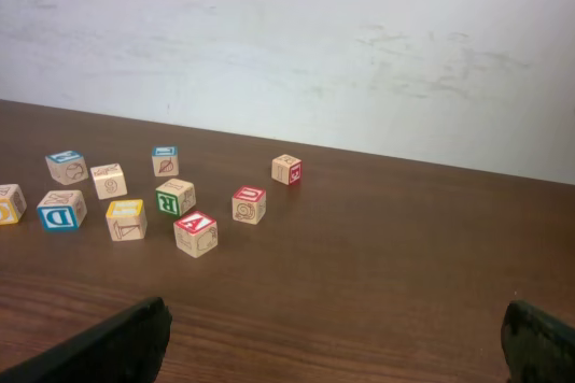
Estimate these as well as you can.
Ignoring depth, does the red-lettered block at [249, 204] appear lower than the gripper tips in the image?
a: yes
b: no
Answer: b
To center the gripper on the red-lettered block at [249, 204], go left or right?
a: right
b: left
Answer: b
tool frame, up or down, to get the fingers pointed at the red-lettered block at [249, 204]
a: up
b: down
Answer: b
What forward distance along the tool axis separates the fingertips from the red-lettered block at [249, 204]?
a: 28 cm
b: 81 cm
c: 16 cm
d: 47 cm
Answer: a
